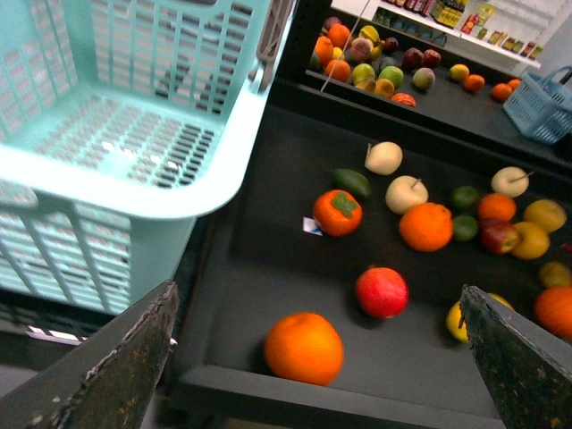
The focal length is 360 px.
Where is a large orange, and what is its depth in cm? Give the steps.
Position in the image: (302, 344)
Edge pixels: (265, 339), (342, 353)
Apparent size = sqrt((342 - 265)^2 + (353 - 339)^2) = 78 px
True size: about 9.8 cm
Depth = focal length * true size / apparent size = 360 * 9.8 / 78 = 45.2 cm
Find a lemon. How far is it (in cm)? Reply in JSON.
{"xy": [547, 214], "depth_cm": 83.2}
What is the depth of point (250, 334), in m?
0.48
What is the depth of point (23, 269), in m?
0.25
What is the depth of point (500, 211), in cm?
80.8
